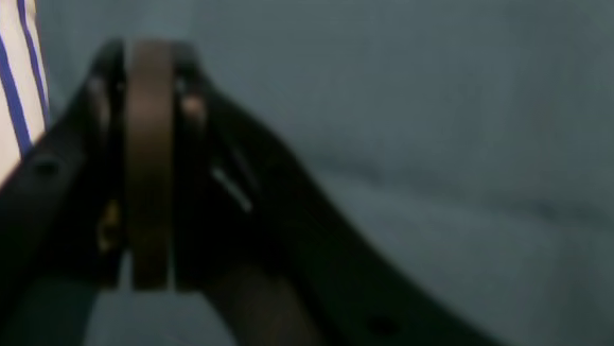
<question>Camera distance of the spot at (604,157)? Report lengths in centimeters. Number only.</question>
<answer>23.6</answer>
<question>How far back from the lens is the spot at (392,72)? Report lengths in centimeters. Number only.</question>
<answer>23.6</answer>
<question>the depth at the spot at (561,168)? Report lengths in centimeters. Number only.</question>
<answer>23.5</answer>
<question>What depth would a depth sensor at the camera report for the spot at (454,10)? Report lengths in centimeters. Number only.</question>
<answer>24.0</answer>
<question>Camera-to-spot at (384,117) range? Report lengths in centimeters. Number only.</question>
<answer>23.4</answer>
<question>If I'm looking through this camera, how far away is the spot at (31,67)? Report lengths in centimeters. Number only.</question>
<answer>22.2</answer>
